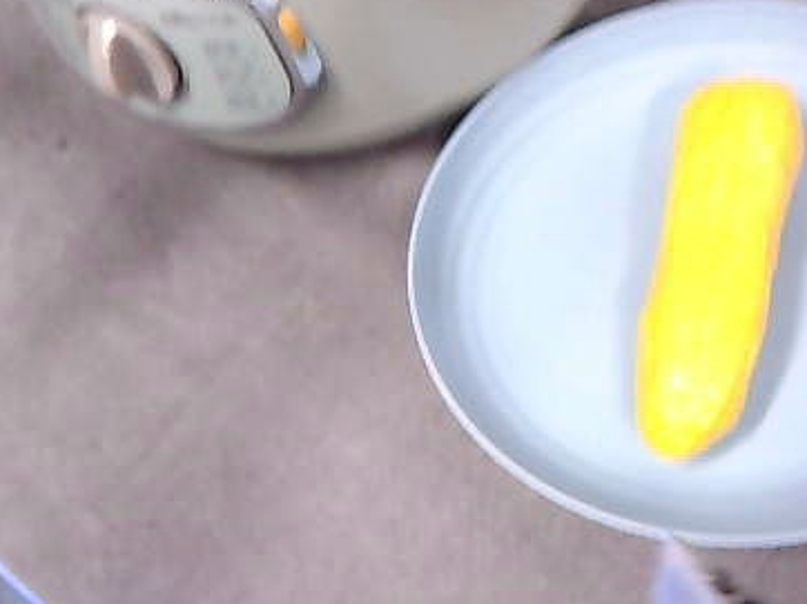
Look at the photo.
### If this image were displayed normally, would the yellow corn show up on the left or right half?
right

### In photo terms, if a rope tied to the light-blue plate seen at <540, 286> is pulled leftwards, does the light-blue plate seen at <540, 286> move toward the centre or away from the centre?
toward the centre

